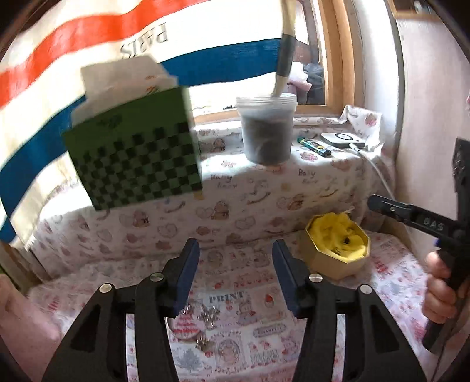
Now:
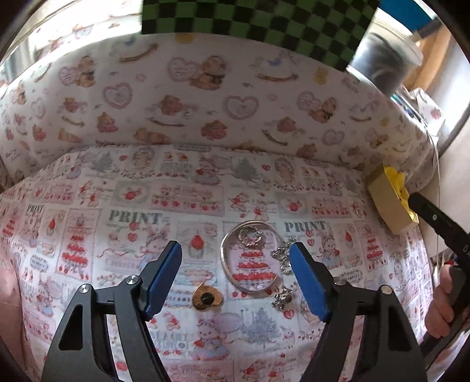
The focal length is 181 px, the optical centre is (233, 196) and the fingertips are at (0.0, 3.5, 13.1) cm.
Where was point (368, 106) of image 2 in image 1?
[257, 187]
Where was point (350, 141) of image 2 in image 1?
[265, 218]
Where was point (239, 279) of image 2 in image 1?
[177, 331]
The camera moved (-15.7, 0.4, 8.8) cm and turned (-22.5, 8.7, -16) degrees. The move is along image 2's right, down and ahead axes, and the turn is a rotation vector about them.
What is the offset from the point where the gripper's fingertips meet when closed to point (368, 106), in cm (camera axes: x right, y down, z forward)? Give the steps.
In image 1: (257, 187)
Lens distortion: too large to triangulate
Depth by eye ≈ 15.9 cm
Right of the camera ≈ 17.0 cm
Down from the camera ≈ -11.3 cm
From the fingertips = (right, down, depth) - fingertips = (17.0, -11.3, 15.9) - (0.0, 3.5, 13.1) = (17.0, -14.8, 2.8) cm
Between the fingers? no
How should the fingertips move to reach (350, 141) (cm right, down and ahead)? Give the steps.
In image 1: (265, 218)
Lens distortion: too large to triangulate
Depth by eye ≈ 21.5 cm
Right of the camera ≈ 17.0 cm
Down from the camera ≈ -7.9 cm
From the fingertips = (right, down, depth) - fingertips = (17.0, -7.9, 21.5) - (0.0, 3.5, 13.1) = (17.0, -11.4, 8.4) cm
Between the fingers? no
